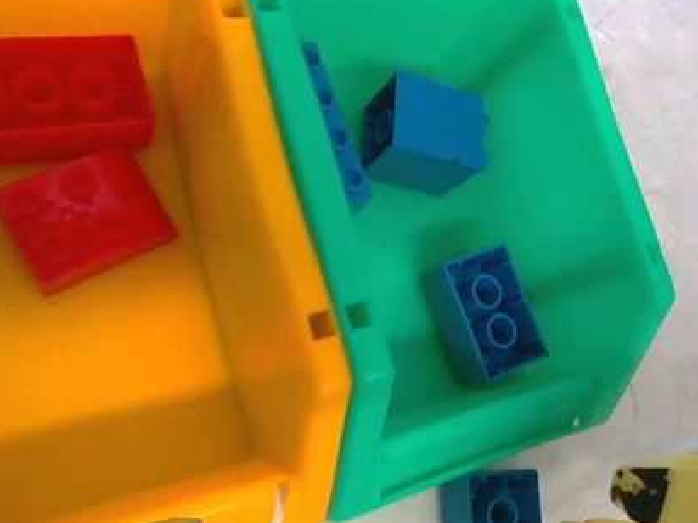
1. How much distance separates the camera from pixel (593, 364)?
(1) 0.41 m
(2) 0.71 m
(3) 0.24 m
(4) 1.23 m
3
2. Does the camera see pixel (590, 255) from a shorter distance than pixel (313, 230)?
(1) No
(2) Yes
1
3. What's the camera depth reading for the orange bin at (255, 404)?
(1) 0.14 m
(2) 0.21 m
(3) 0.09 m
2
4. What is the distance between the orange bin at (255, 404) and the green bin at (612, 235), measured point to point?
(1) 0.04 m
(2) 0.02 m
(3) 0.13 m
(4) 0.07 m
3
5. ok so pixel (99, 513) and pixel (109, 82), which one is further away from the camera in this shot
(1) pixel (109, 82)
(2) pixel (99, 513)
1
